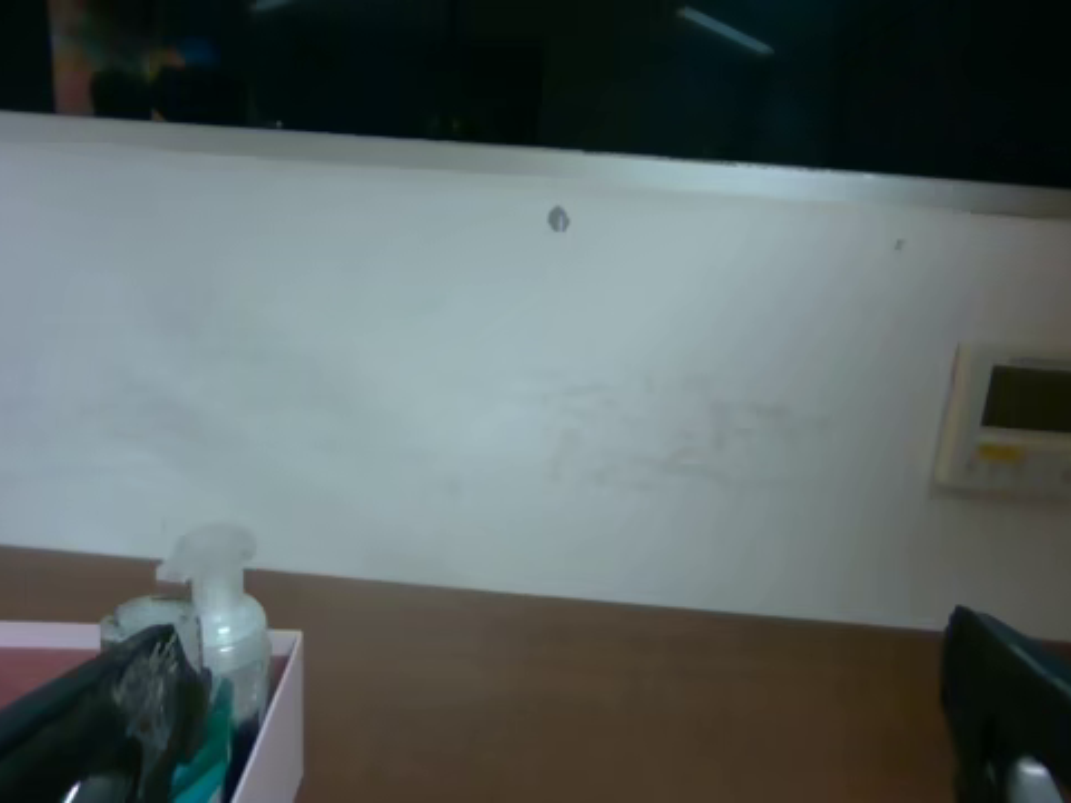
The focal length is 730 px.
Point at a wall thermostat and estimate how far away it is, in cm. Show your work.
Pixel: (1029, 411)
Endpoints: (1021, 494), (1033, 350)
Size in pixels = sqrt((1033 - 1021)^2 + (494 - 350)^2) = 144 px
True size ≈ 12.6 cm
Depth = focal length * true size / size in pixels = 730 * 12.6 / 144 = 63.9 cm
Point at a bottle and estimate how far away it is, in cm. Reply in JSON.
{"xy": [213, 547], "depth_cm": 33.1}
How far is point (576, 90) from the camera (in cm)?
59.2
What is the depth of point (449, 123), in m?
0.601
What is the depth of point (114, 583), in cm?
61.6
